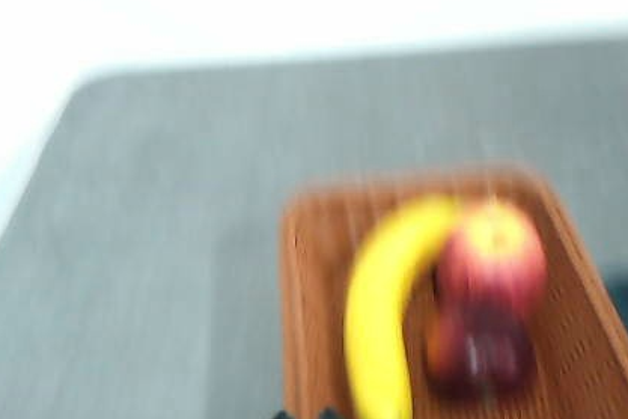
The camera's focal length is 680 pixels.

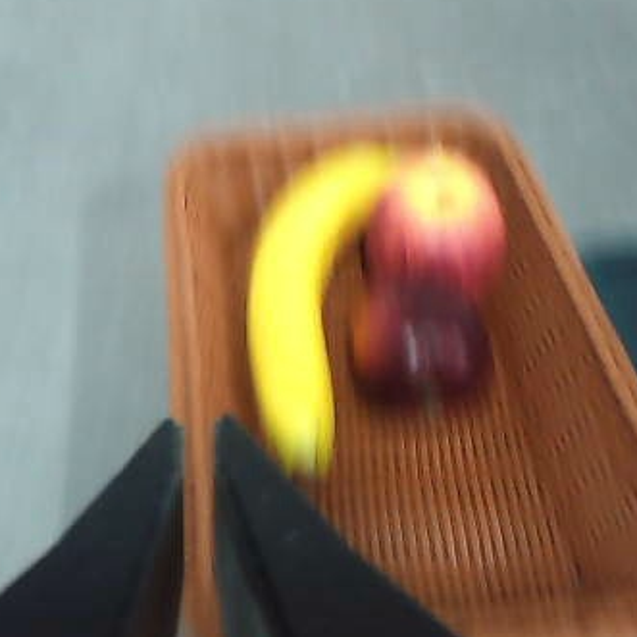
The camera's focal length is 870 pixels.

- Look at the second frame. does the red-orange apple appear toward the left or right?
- right
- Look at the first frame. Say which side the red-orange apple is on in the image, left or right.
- right
